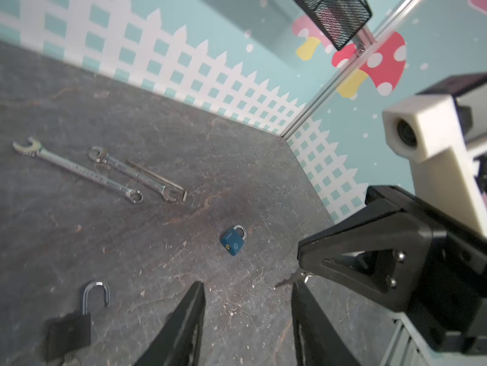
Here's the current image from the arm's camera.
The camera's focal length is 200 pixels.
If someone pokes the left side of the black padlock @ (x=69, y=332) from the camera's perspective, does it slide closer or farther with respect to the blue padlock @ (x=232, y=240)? closer
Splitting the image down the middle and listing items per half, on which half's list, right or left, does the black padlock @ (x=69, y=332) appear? left
